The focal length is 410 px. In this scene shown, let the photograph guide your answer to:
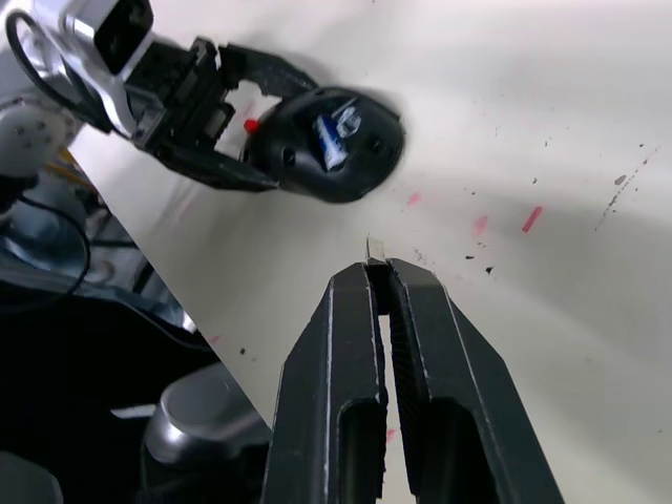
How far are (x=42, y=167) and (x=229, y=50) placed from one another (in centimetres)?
17.0

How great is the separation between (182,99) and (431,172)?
150 millimetres

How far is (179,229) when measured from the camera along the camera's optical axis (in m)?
0.296

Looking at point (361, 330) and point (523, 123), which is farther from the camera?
point (523, 123)

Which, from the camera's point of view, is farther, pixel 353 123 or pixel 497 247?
pixel 353 123

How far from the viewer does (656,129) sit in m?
0.144

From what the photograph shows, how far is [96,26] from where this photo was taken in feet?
0.627

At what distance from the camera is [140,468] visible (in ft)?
1.178

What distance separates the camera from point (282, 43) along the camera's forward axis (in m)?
0.306

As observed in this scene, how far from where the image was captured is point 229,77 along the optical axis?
265 millimetres

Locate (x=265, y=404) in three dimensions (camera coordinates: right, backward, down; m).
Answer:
(-0.033, -0.197, 0.076)

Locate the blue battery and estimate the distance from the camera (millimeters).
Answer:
(334,130), 206 millimeters

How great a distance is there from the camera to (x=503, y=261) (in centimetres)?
15.8

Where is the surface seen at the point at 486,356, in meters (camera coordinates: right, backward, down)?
(0.025, -0.066, 0.018)

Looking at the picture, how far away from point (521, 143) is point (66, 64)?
252 millimetres

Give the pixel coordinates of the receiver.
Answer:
(375, 249)

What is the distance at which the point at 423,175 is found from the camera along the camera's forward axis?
19.5 cm

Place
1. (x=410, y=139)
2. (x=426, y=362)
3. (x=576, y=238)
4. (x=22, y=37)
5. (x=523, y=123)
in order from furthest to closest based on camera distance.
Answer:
(x=22, y=37), (x=410, y=139), (x=523, y=123), (x=576, y=238), (x=426, y=362)
